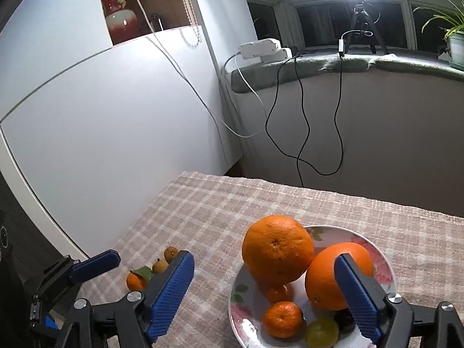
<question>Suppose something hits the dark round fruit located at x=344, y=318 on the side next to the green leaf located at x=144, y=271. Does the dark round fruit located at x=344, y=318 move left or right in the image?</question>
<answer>right</answer>
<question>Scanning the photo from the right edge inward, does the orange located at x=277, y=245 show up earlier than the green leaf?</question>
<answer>yes</answer>
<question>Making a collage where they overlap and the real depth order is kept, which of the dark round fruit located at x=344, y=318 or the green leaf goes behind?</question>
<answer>the green leaf</answer>
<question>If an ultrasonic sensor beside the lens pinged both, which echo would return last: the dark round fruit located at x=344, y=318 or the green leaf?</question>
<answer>the green leaf</answer>
